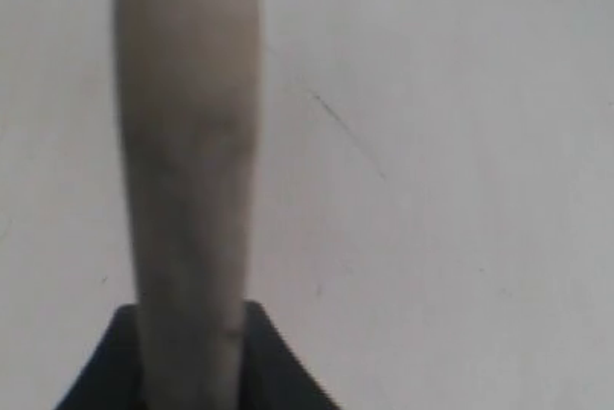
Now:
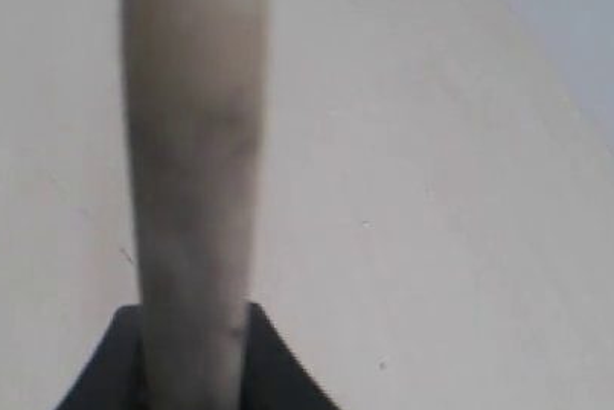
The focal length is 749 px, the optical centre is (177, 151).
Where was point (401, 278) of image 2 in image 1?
out of view
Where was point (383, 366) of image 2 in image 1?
out of view
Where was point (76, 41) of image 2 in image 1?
out of view
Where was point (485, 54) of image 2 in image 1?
out of view
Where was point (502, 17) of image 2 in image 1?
out of view
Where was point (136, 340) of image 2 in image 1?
on the gripper
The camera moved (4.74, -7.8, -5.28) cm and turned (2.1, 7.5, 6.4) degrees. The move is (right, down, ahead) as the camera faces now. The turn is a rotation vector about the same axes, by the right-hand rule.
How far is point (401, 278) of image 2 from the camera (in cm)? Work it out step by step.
In image 1: out of view, so can't triangulate
Depth: about 44.3 cm
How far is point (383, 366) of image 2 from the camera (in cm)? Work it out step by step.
In image 1: out of view, so can't triangulate
Depth: about 39.8 cm
